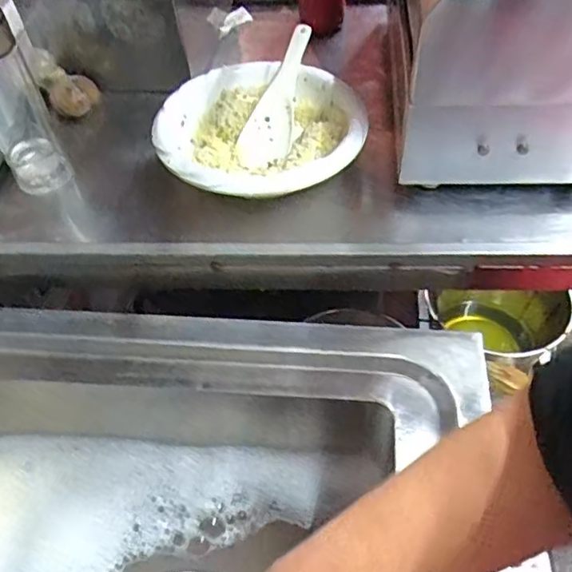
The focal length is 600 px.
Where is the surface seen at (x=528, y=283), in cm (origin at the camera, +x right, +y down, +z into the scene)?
(25.2, -0.3, 62.3)

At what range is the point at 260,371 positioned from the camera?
60.8 centimetres

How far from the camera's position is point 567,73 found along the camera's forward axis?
21.68 inches

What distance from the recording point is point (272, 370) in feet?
1.994

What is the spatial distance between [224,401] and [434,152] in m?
0.342

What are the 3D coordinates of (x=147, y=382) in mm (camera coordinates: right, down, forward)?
(-141, 98, 611)

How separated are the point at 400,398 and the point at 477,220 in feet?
0.765

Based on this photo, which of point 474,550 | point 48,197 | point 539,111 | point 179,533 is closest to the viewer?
point 474,550

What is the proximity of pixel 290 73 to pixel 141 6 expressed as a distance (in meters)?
0.204

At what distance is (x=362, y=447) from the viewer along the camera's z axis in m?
0.666

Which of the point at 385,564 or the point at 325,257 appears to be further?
the point at 325,257

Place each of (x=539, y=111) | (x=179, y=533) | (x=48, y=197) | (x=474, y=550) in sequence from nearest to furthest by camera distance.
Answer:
(x=474, y=550)
(x=539, y=111)
(x=179, y=533)
(x=48, y=197)

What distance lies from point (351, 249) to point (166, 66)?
40.5 centimetres

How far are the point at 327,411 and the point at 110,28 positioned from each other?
1.844 ft

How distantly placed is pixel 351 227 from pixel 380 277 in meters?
0.096

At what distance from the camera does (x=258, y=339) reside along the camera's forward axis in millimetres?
626

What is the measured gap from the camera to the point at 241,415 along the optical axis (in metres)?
0.644

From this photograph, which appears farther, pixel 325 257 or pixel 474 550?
pixel 325 257

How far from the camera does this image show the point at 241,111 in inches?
29.13

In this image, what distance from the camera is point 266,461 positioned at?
694 mm

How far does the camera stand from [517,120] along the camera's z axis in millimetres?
599

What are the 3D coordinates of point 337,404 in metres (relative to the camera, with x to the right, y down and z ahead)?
(0.051, 0.118, 0.596)
